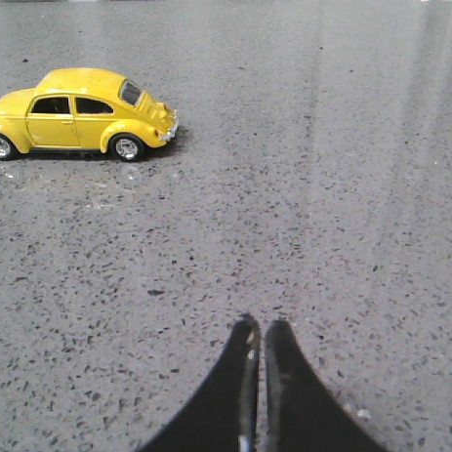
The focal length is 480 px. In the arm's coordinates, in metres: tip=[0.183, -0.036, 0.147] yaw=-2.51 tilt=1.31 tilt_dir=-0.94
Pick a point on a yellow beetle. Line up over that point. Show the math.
Yellow beetle: pixel (82, 109)
Going straight down, the gripper lands at: (266, 444)
Error right in the picture ≈ -0.092 m
Error up in the picture ≈ 0.169 m
Picture right, in the arm's axes = (cos(yaw), sin(yaw)) = (cos(-2.51), sin(-2.51)) = (-0.807, -0.590)
Picture up, in the arm's axes = (-sin(yaw), cos(yaw)) = (0.590, -0.807)
Move = error right × picture right + error up × picture up = -0.092 × (-0.807, -0.590) + 0.169 × (0.590, -0.807) = (0.174, -0.082) m
New position = tip + move = (0.183, -0.036) + (0.174, -0.082) = (0.357, -0.118) m
Distance to move = √(0.174² + (-0.082)²) = 0.192 m
Lined up before the move (within 0.02 m)? 0.192 ≥ 0.02, so no
